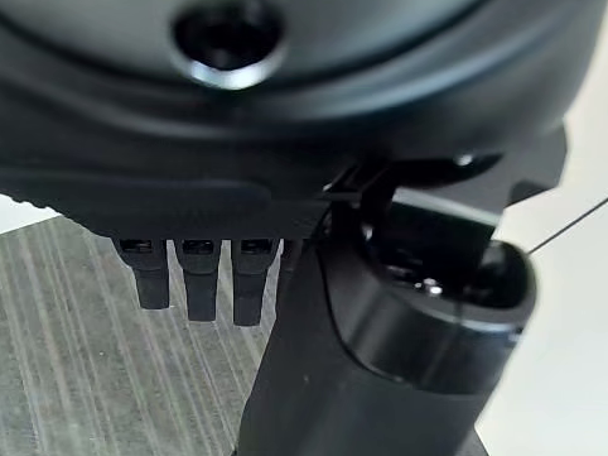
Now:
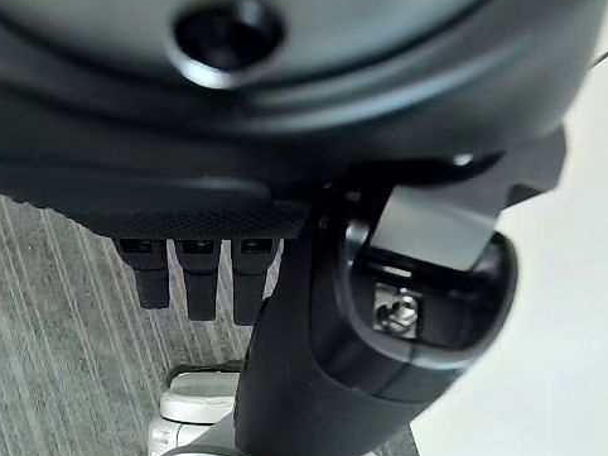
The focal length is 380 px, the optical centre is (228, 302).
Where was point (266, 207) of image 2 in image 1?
on the gripper
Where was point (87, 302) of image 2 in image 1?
[156, 403]
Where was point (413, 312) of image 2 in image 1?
moved
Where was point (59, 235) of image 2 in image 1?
[129, 339]
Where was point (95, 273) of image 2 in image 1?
[163, 373]
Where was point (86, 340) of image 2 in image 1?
[156, 443]
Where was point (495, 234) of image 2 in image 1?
on the gripper
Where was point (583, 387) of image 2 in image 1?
out of view
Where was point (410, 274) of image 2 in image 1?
on the gripper
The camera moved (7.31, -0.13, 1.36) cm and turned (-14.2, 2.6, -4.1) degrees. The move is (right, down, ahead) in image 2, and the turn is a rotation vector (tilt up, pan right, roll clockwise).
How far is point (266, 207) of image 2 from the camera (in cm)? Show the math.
In image 1: it moves with the camera, so can't triangulate
Depth ≈ 7.0 cm
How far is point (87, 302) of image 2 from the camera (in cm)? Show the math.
In image 1: (156, 403)
Lens distortion: small
Corrected for the turn = (156, 403) rotated by (14.2, -2.6, 4.1) degrees = (137, 301)
Parallax in x = 137 - 87 = 50 px
Pixels from centre = 137 - 228 = -91 px
Depth = (focal length × move right - pixels from centre × move ahead) / parallax = (380 × 7.31 - (-91) × 1.36) / 50 = (2777.8 - (-123.76)) / 50 = 2901.56 / 50 = 58.0 cm
